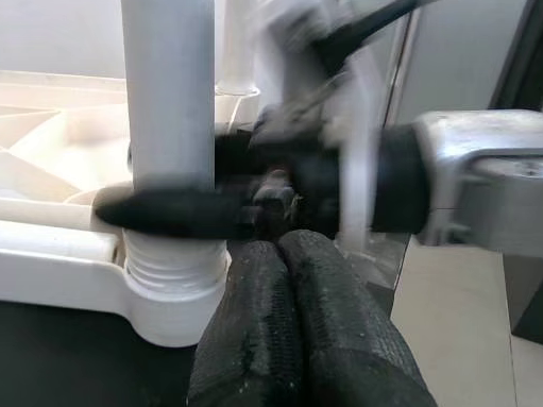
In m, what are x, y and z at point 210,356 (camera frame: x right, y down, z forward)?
(-0.009, 0.022, 0.062)

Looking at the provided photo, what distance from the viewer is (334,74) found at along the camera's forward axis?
17.1 cm

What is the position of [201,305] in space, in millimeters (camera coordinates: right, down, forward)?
(-39, 57, 242)

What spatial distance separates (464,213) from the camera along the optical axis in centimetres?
18.0

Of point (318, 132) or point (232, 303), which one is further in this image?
point (318, 132)

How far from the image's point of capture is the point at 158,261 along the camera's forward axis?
0.22 metres

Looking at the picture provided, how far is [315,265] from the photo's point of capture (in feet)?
0.24

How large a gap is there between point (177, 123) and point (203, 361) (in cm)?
15.0

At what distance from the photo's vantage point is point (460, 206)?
180 millimetres

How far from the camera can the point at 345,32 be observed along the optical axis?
0.537 ft

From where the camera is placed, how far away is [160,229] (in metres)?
0.19

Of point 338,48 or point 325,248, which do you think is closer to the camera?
point 325,248

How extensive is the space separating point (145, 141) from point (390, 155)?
111 millimetres

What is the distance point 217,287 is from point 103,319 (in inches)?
3.22

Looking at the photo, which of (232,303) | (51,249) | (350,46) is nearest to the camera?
(232,303)

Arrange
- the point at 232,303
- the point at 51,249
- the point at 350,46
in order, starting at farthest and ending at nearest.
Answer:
the point at 51,249
the point at 350,46
the point at 232,303

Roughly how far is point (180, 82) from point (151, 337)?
0.15 metres

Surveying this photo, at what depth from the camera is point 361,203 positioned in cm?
17.4

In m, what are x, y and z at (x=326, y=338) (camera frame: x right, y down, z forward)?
(0.008, 0.019, 0.061)

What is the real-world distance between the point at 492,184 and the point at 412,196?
3.0 centimetres

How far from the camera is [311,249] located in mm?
81

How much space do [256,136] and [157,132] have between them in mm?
45
